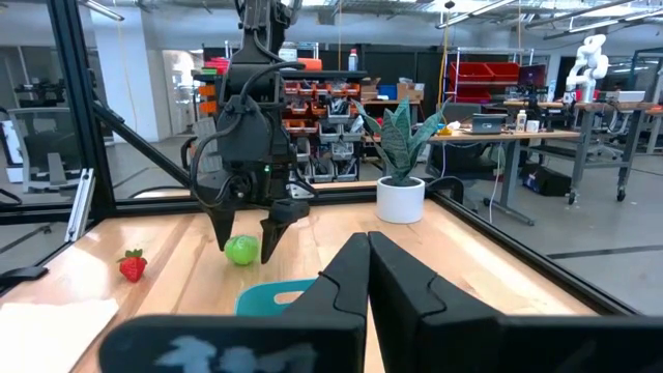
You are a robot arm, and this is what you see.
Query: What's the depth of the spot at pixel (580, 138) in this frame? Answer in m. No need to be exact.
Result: 3.0
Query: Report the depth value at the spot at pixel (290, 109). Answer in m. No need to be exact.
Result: 2.3
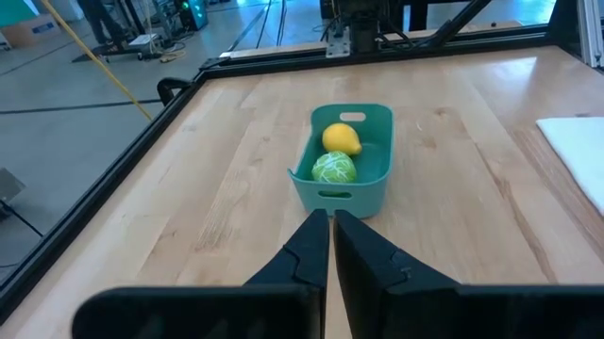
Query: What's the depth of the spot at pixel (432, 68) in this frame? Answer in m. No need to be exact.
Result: 0.6
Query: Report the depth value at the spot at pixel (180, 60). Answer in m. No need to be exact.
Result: 3.5
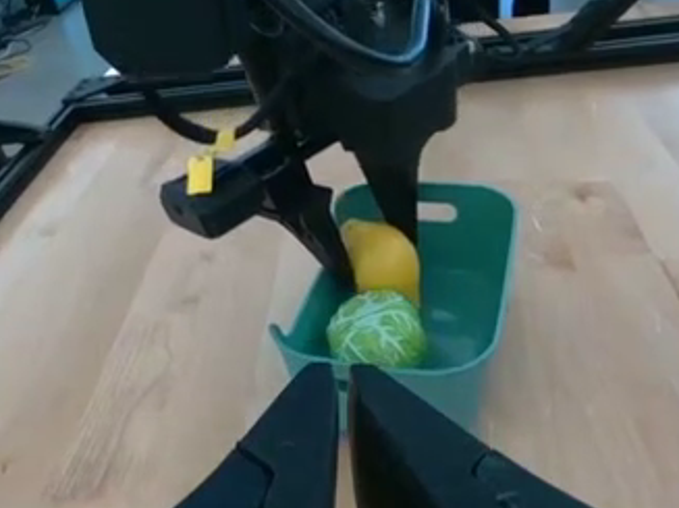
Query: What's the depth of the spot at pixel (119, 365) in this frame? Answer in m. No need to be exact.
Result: 0.4
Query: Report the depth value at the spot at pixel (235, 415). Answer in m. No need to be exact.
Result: 0.3
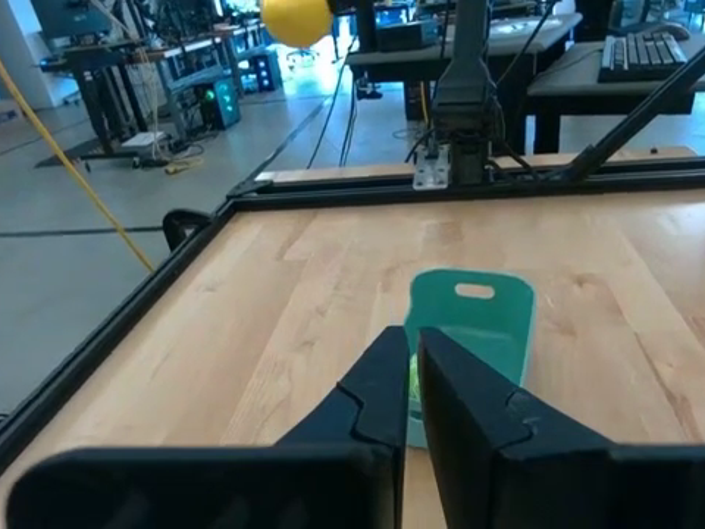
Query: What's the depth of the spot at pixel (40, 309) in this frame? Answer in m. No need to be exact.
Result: 2.2
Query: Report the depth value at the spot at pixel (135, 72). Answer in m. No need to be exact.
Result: 4.2
